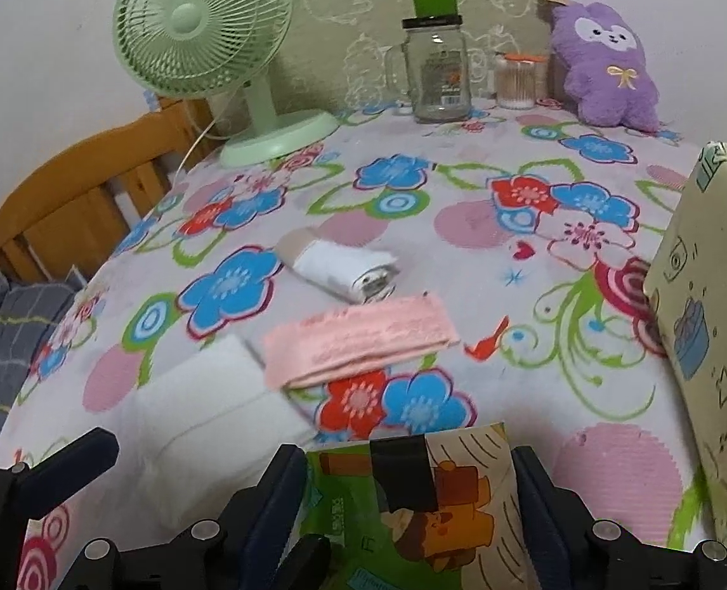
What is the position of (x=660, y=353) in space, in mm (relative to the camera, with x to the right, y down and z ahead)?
(144, 23, 149)

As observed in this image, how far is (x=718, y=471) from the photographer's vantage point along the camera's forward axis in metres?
0.09

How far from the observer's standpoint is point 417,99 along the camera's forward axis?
0.44 meters

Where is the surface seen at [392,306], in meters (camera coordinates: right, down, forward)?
(0.015, 0.006, 0.199)

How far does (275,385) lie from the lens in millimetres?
171

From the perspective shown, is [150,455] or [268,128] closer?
[150,455]

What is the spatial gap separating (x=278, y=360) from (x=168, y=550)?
0.400 feet

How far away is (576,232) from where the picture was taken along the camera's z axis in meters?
0.23

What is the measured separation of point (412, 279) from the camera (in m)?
0.22

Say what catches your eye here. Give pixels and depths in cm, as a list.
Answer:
- glossy printed tissue pack (441, 528): 8.8 cm

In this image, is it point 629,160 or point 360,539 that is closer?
point 360,539

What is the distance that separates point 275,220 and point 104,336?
0.17 metres

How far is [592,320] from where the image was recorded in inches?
6.81

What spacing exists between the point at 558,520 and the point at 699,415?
94 millimetres

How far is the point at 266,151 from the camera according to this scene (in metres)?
0.46

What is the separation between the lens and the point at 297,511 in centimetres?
10.4

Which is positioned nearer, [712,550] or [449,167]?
[712,550]

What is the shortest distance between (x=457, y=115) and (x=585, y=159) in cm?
17.8
